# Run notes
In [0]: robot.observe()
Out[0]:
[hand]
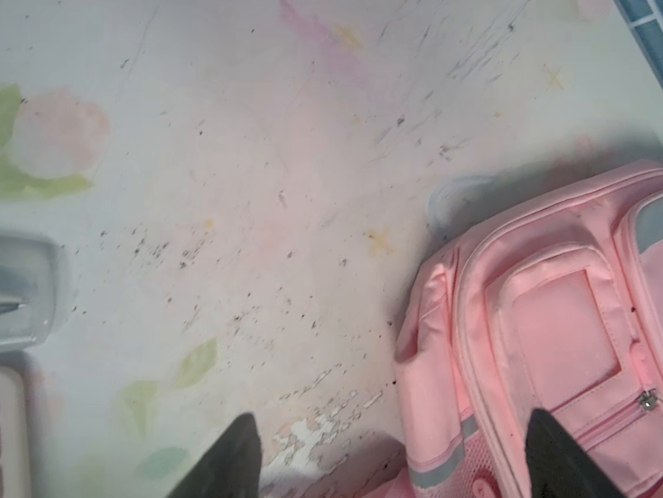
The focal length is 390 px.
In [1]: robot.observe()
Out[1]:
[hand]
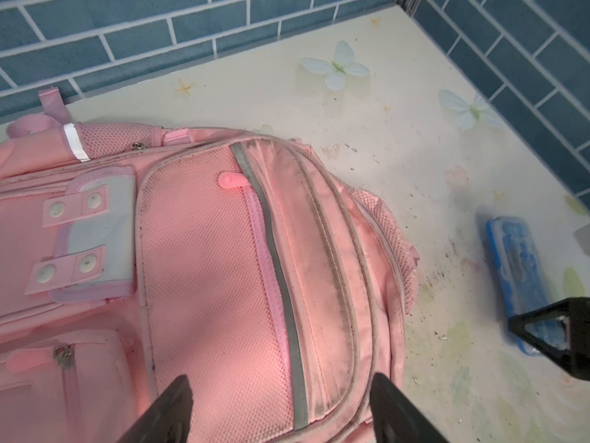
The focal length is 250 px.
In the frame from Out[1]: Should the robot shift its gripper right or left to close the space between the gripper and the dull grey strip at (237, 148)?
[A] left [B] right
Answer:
A
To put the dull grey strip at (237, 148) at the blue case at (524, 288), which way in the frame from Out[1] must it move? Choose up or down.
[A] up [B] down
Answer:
B
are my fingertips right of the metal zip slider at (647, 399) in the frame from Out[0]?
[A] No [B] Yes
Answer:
A
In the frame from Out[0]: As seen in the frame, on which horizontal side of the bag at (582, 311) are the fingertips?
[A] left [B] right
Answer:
A
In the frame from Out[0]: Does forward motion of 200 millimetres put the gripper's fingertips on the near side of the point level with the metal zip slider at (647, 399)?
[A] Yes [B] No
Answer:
B
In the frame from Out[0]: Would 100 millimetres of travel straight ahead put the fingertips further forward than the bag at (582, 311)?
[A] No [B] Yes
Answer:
A
